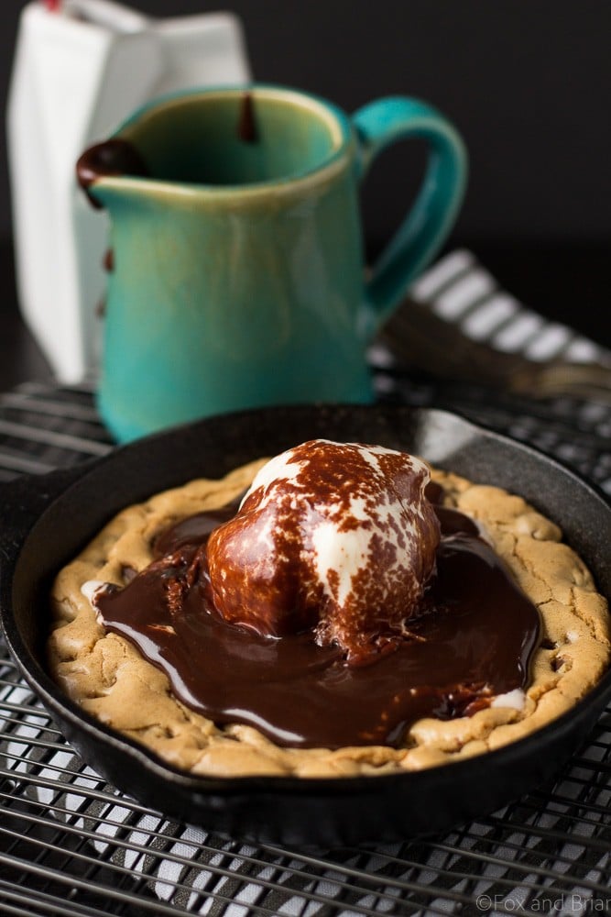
how far apart the scoop of vanilla ice cream at [328, 547] and the pitcher handle at [427, 201]
In inches, please. Answer in JSON. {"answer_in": 7.1}
I'm trying to figure out if the pitcher handle at [427, 201] or the scoop of vanilla ice cream is closer to the camera. Which? Answer in JSON. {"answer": "scoop of vanilla ice cream"}
Estimate how far the spot at [261, 417] lies from the teal ceramic pitcher at [253, 250] in the physical scene. In inches, please. Answer in JSON. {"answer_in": 1.9}
Under 69 inches from the camera, the spot at [459, 41]? Answer in JSON. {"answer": true}
